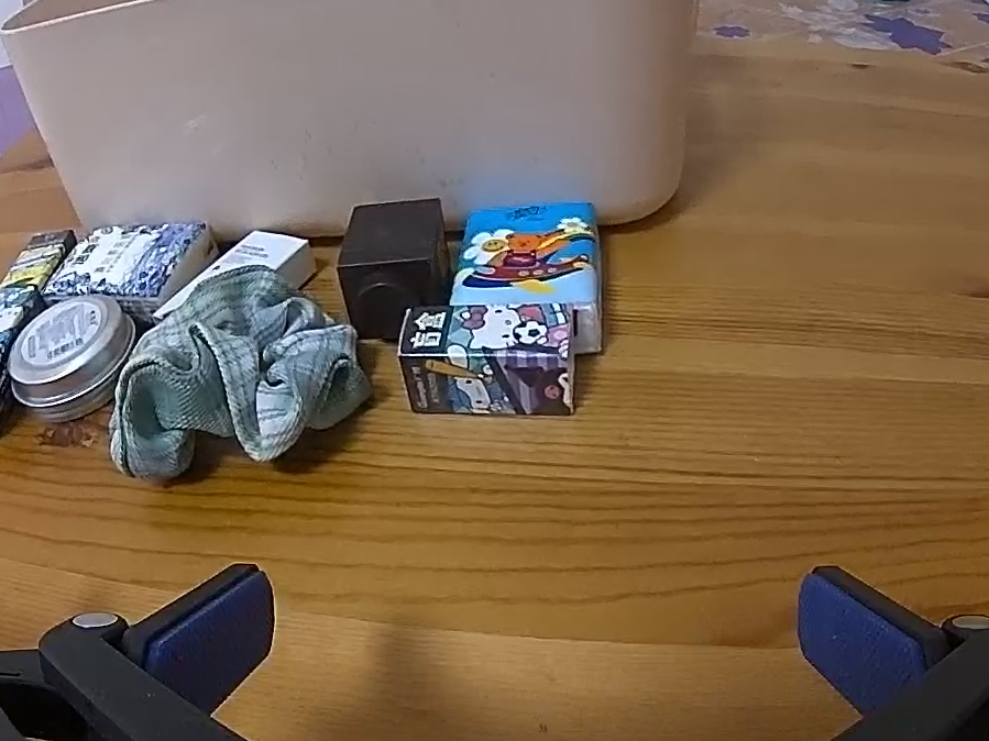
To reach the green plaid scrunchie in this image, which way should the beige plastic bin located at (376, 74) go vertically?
down
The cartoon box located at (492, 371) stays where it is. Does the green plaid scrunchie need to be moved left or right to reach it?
right
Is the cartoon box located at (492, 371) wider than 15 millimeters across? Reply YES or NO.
YES
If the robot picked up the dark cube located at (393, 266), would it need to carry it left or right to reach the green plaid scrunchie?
left
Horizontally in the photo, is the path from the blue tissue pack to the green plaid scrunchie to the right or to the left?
left
